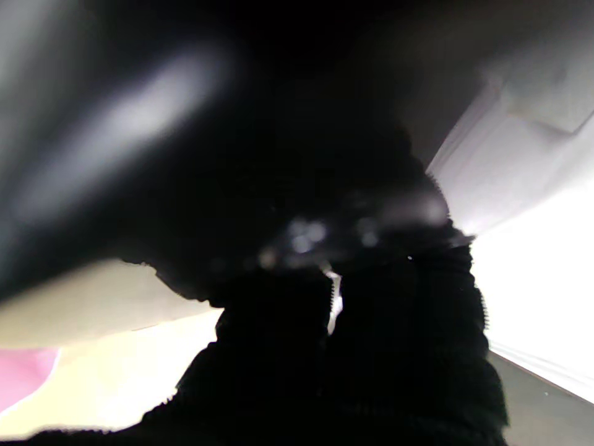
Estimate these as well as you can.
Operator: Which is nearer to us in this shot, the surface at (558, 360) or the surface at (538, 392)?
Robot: The surface at (558, 360) sits closer.
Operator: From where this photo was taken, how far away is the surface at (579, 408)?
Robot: Its depth is about 38.7cm.
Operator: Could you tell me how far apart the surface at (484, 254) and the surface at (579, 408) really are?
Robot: About 32.2cm, straight-line.
